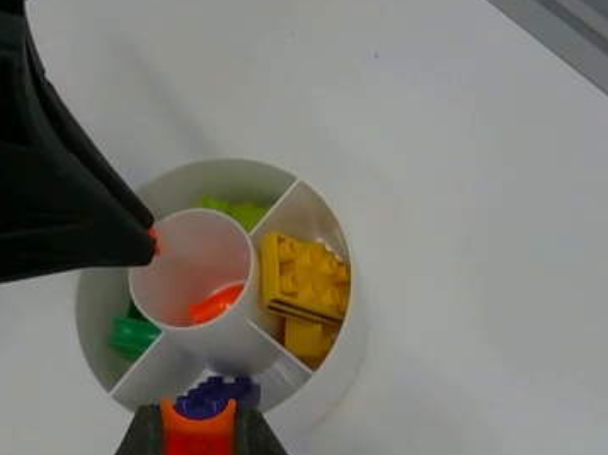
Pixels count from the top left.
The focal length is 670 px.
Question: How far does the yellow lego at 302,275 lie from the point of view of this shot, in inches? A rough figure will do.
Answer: Its depth is about 13 inches.

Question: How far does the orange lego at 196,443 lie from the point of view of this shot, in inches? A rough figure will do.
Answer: Its depth is about 6 inches.

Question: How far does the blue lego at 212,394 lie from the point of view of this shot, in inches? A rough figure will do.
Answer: Its depth is about 14 inches.

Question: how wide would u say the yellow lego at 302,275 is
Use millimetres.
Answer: Looks like 37 millimetres.

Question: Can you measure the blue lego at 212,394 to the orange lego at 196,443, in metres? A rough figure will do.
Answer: The distance is about 0.20 metres.

